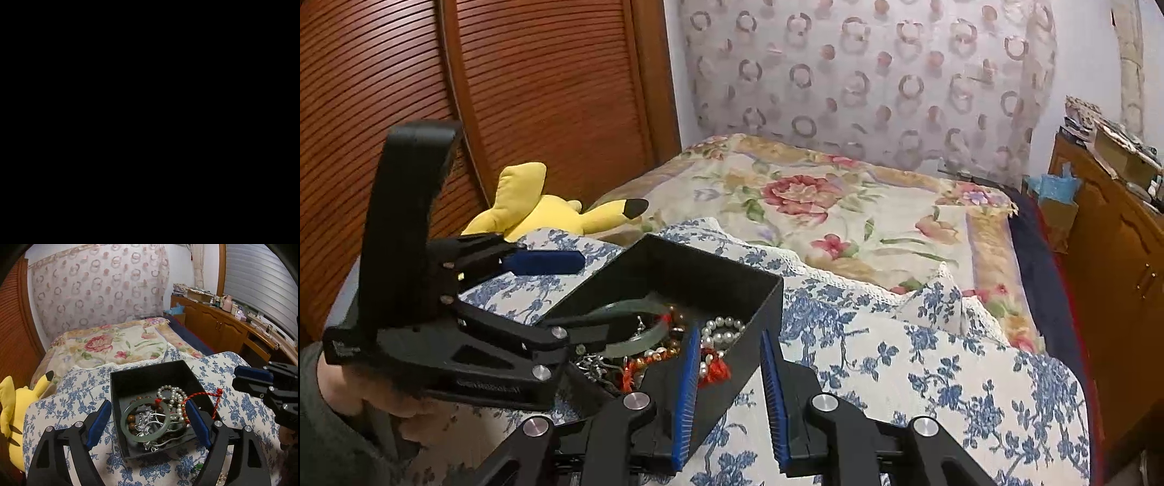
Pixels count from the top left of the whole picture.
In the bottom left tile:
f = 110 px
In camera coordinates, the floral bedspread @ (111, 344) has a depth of 86.7 centimeters.
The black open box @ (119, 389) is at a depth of 19.1 centimeters.
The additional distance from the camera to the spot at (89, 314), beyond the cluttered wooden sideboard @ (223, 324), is 42.3 centimeters.
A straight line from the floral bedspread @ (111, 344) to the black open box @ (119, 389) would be 75.7 centimeters long.
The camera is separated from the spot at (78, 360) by 71.4 centimeters.
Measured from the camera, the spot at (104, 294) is 139.4 centimeters away.
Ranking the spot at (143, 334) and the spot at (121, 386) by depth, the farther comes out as the spot at (143, 334).
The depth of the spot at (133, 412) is 16.2 centimeters.
